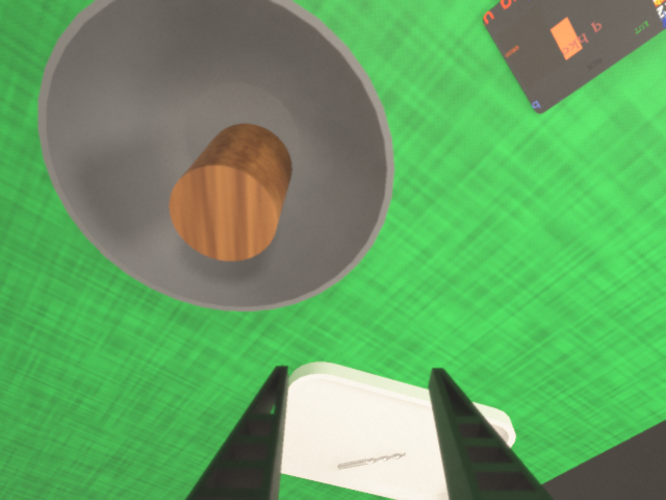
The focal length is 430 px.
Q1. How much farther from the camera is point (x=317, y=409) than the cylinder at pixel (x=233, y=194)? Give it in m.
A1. 0.155 metres

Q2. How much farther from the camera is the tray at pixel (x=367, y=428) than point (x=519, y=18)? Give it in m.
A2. 0.149 metres

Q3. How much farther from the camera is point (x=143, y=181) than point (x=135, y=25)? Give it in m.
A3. 0.049 metres

